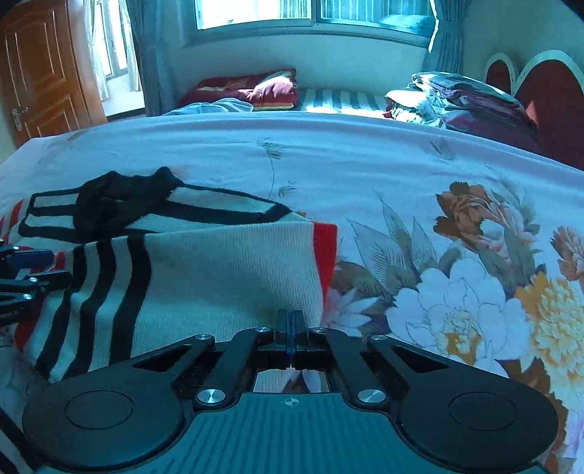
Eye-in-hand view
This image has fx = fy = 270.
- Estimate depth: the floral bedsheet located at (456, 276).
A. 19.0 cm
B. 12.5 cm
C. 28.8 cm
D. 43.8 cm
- A
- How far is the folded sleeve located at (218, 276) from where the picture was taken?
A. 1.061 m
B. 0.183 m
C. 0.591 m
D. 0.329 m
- B
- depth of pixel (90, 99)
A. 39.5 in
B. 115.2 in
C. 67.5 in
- C
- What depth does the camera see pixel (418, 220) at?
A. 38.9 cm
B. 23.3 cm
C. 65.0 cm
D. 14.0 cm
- B
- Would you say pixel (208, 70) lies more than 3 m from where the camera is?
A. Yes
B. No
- B
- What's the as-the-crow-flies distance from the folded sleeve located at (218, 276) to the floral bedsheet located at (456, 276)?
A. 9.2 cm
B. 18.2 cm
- B
